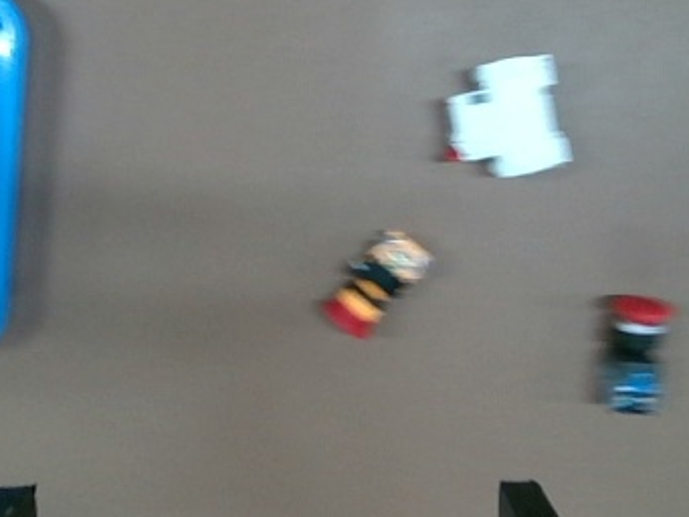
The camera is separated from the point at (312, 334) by 58 centimetres.
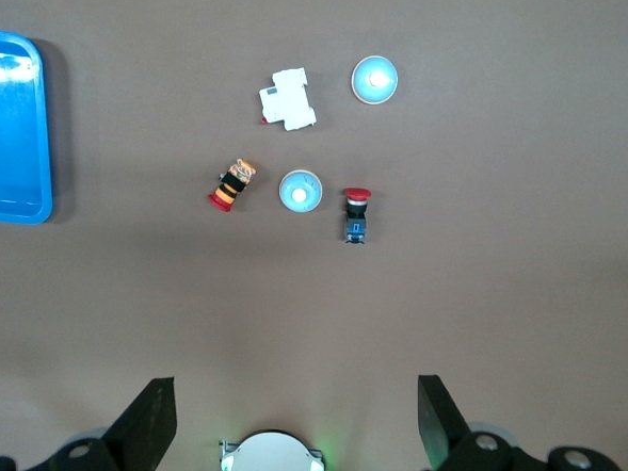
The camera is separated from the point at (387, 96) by 56 centimetres.
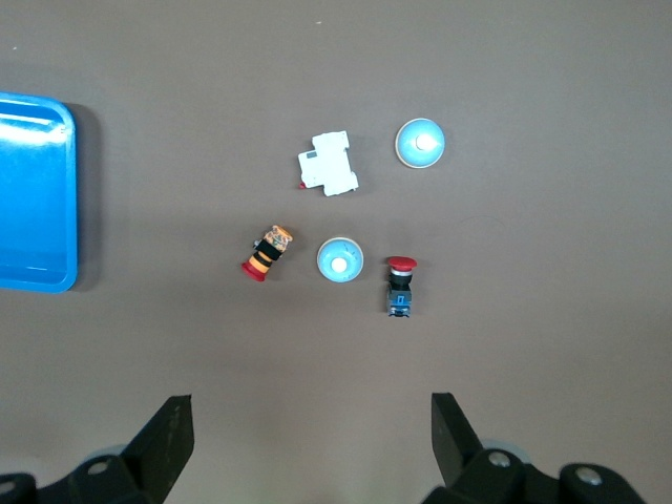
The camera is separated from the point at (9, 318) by 61 centimetres.
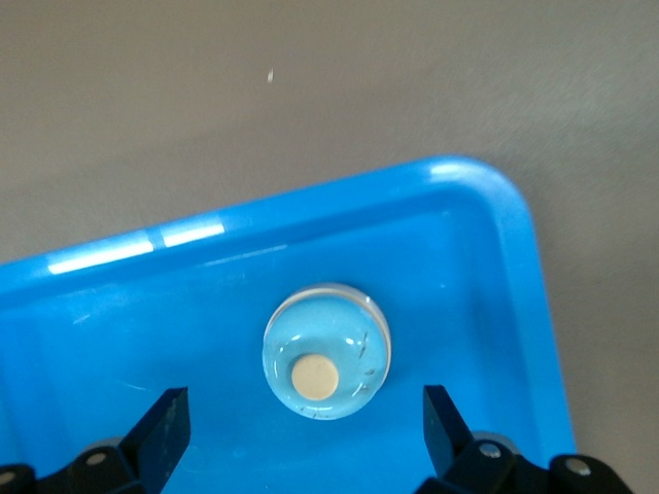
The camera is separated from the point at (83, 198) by 22 centimetres.
